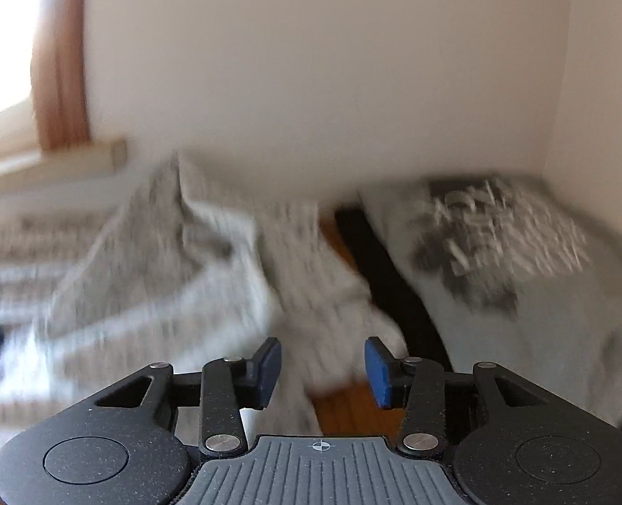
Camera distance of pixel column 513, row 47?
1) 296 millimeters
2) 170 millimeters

1)

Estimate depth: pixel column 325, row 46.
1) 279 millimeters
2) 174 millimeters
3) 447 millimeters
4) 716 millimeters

1)

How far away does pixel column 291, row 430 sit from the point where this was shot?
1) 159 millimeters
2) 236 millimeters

1)

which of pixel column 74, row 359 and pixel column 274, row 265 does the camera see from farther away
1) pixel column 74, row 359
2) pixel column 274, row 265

2)

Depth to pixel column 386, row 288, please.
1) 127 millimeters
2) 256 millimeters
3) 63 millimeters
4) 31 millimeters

2)

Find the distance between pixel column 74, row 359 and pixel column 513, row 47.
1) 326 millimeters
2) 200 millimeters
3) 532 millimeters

3)

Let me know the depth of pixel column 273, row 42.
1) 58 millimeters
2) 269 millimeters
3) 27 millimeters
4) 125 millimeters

2)

